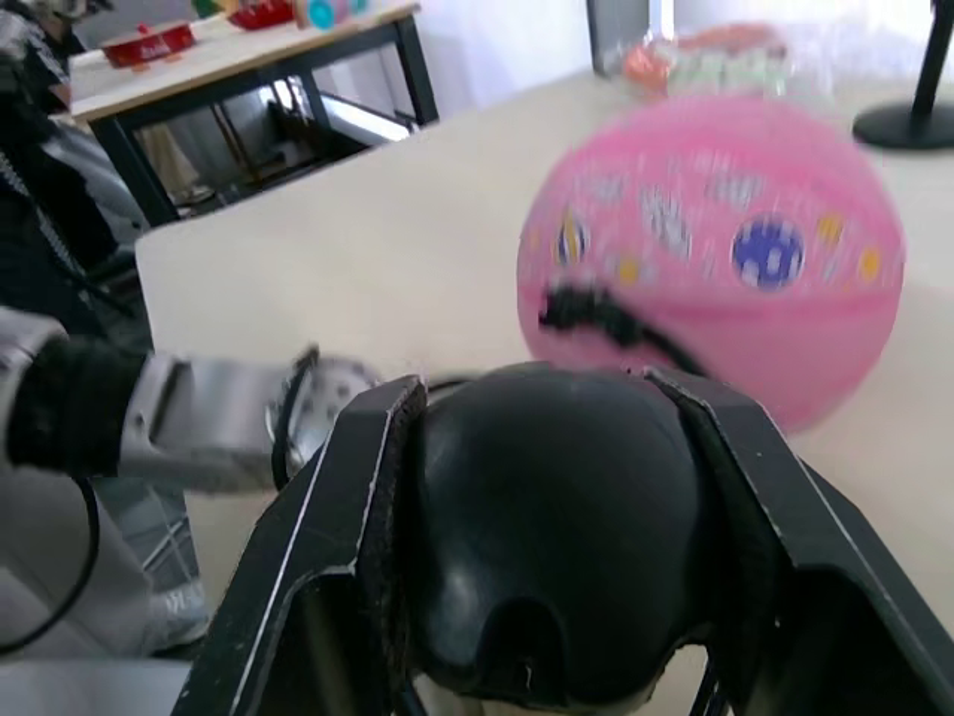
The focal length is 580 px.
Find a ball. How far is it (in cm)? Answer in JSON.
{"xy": [731, 224], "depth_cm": 21.8}
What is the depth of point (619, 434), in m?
0.068
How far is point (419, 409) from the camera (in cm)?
8.4
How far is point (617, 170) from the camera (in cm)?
24.4
